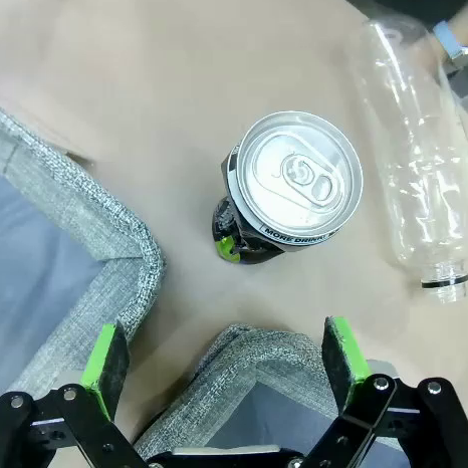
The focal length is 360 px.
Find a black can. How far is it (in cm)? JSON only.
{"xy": [295, 186], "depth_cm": 13.9}
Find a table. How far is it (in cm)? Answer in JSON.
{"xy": [145, 76], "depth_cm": 27.0}
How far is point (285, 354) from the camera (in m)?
0.179
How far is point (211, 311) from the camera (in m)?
0.254
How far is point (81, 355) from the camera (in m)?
0.204
